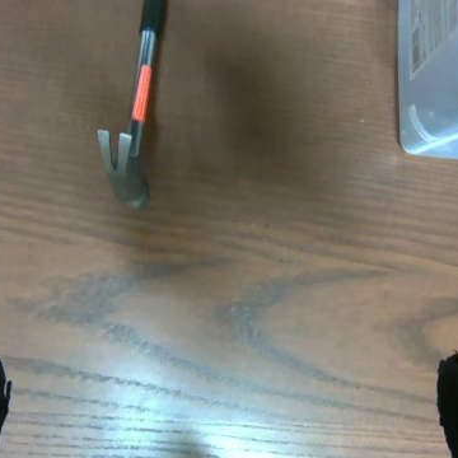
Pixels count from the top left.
Should the TCP slide left or right to align with the black rounded tool handle at 150,20?
left
Distance from the jaw tips to the long orange-red sticker at 143,96 along the approach axis in centimeters? Digits only.
17.4
The gripper must shift which way to line up with the long orange-red sticker at 143,96, left or right?
left
How far in the gripper's pointing direction does the black rounded tool handle at 150,20 lie beyond the fingertips in centimeters? Digits only.
21.1
Based on the wrist camera, what up or down move of the end effector aligns it with the long orange-red sticker at 143,96 in centimeters?
3.7 up
